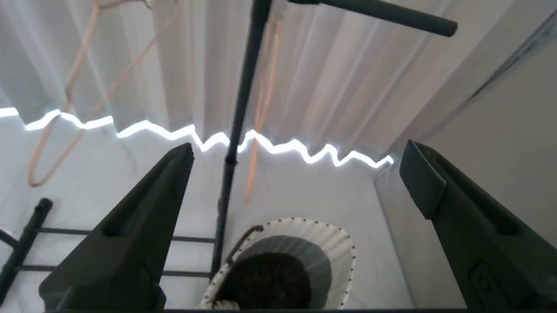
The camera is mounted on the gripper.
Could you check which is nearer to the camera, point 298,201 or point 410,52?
Point 410,52.

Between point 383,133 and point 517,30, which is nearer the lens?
Point 517,30.

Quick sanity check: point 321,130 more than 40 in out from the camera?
Yes.

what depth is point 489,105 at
42.9 in.

